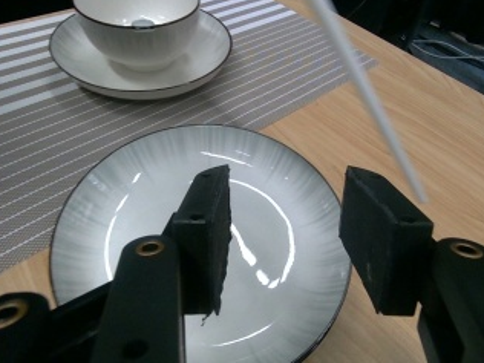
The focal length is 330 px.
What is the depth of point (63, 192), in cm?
25.3
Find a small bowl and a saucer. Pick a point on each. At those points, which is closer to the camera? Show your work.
Small bowl: at (140, 28), depth ≈ 27.6 cm
Saucer: at (106, 77), depth ≈ 33.1 cm
Comparison: 27.6 < 33.1
Closer: small bowl
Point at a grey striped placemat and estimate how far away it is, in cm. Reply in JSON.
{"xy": [25, 129], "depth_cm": 28.8}
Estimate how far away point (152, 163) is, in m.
0.248
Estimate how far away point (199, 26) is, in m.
0.379
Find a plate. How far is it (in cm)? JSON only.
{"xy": [288, 265], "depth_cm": 22.1}
